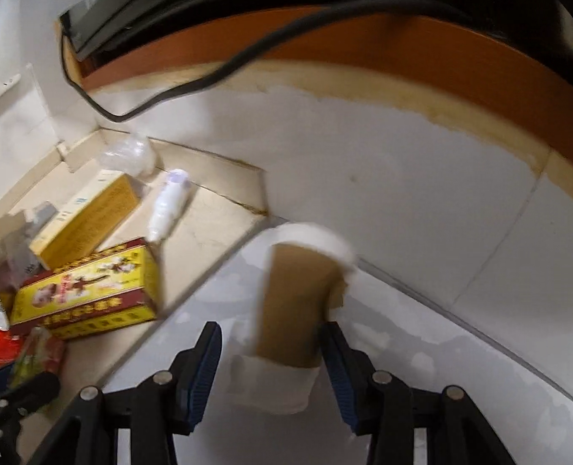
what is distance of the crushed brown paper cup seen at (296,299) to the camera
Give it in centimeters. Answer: Around 10 cm.
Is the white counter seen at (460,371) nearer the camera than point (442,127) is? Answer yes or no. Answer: No.
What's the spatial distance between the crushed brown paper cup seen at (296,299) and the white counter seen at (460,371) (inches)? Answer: Around 4 in.
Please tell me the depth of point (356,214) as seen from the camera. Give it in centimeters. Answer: Around 14 cm.
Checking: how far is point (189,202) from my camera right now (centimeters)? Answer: Around 22 cm.
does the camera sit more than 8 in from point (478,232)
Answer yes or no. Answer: No.
